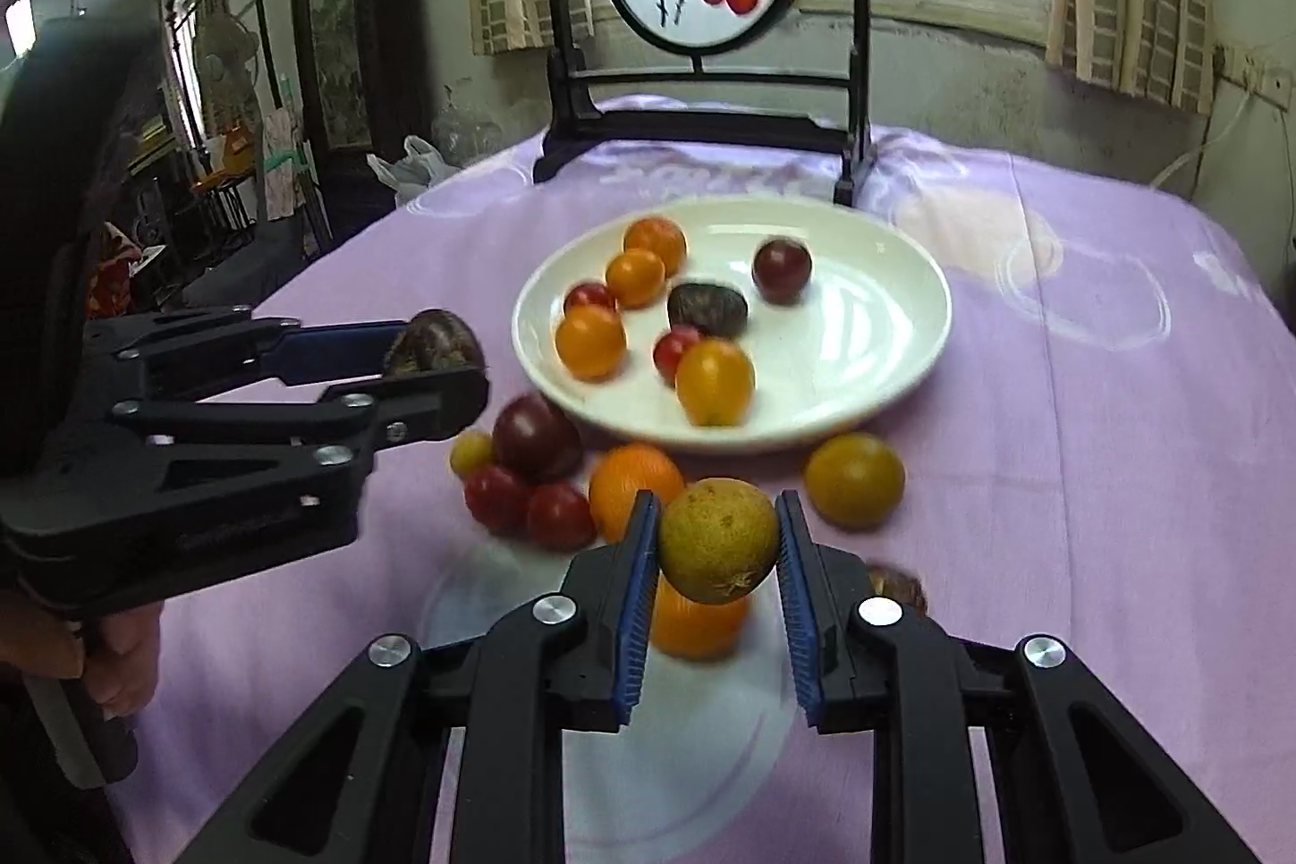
Roughly how far is the tiny yellow tomato at (470, 452) from the greenish-yellow tomato at (853, 478) in the actual scene in centimeters? Leave out the unit.
=> 17.3
Could you figure out which of the greenish-yellow tomato at (853, 478) and the small yellow-green citrus fruit at (717, 539) is farther away?
=> greenish-yellow tomato
Which one is less deep in the scene, the white plate at (858, 331) or the dark purple tomato at (536, 437)?
=> dark purple tomato
